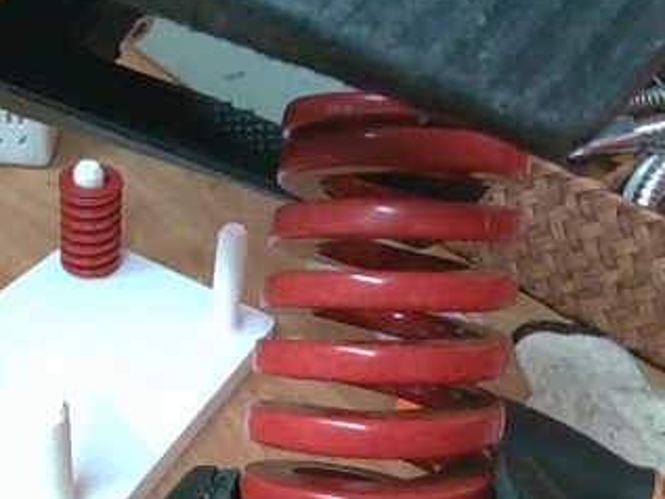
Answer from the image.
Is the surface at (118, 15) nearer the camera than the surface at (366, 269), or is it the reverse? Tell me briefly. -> The surface at (366, 269), by the look of it.
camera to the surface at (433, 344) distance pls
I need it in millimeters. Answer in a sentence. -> That's 83 mm.
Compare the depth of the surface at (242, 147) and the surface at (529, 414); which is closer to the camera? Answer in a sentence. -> Pretty sure it's the surface at (242, 147).
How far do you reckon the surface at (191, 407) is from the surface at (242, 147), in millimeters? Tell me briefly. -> Approximately 265 mm.
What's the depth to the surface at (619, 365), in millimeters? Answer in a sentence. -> That's 432 mm.
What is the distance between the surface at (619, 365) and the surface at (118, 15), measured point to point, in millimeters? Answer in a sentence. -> I'd say 375 mm.
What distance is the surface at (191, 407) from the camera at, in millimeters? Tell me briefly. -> Depth: 361 mm.
